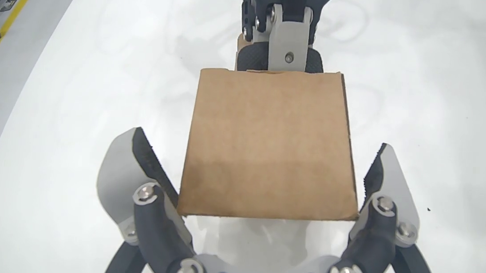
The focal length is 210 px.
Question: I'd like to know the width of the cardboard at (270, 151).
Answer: Approximately 79 mm.

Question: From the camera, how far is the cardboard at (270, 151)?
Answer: Approximately 102 mm.

